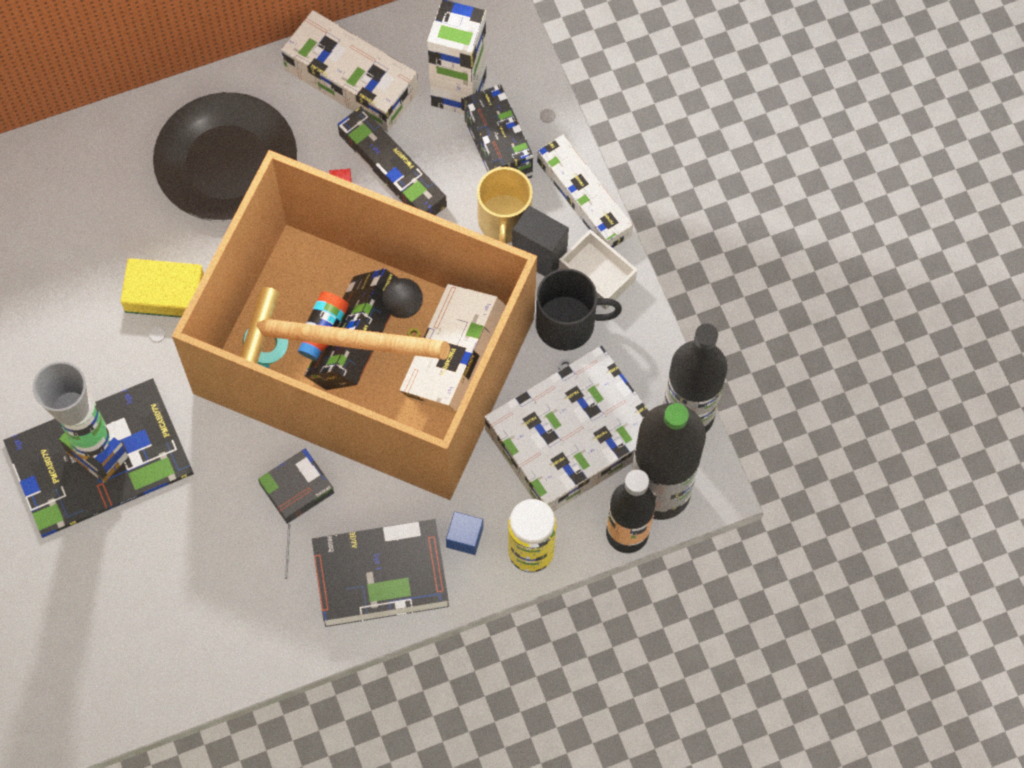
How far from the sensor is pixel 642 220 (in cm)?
417.4

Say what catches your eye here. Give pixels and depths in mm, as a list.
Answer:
- book [380, 572]: 3038 mm
- sponge [159, 287]: 3181 mm

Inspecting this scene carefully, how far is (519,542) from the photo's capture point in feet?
9.701

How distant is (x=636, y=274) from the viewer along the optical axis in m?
3.211

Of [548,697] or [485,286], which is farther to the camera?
[548,697]

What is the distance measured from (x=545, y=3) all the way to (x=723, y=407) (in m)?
0.896

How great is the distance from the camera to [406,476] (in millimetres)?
3094

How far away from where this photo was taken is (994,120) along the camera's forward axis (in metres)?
4.253

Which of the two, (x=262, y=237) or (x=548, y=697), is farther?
(x=548, y=697)

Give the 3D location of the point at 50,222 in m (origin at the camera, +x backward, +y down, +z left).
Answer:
(-3.259, -0.236, 0.675)

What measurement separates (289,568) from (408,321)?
400mm

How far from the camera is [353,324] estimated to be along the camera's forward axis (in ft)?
10.179

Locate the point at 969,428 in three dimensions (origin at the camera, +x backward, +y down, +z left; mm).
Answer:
(-4032, 81, -828)

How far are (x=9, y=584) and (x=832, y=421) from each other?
5.293 ft

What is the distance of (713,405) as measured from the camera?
304.4 cm

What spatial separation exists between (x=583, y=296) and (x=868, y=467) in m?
1.014

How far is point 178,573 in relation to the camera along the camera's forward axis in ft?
10.077
